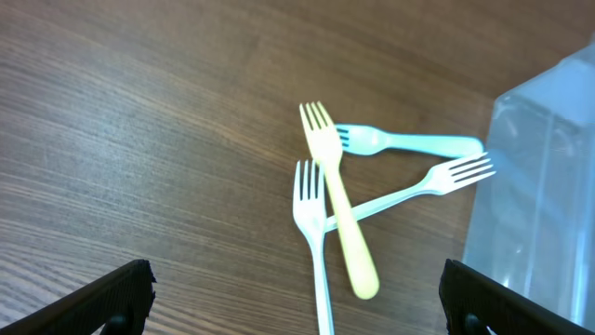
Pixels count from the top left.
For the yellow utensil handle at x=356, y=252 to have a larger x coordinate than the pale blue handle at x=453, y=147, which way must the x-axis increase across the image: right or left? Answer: left
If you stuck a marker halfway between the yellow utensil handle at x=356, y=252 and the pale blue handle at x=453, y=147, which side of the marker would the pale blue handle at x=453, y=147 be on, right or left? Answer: right
